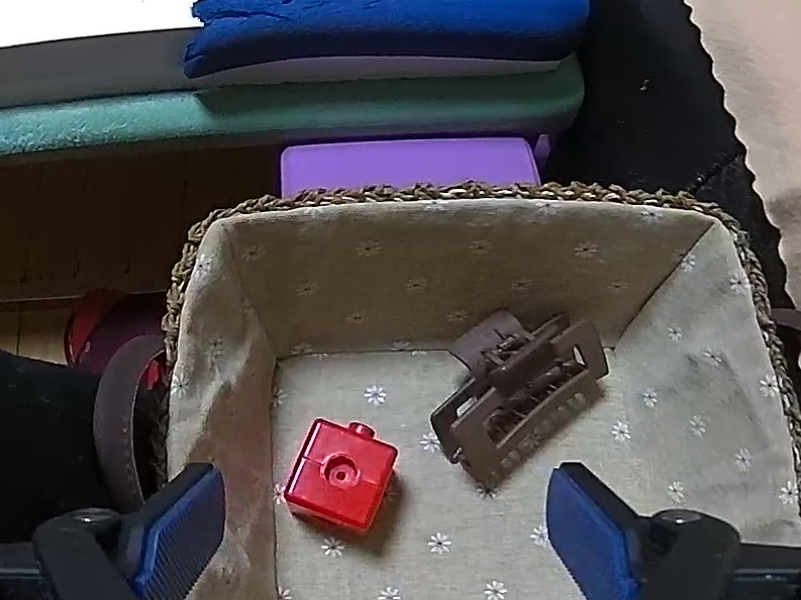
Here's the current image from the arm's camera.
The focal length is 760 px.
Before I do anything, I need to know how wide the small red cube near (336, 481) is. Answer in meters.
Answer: 0.036 m
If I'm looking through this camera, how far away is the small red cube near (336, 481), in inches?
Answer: 11.4 in
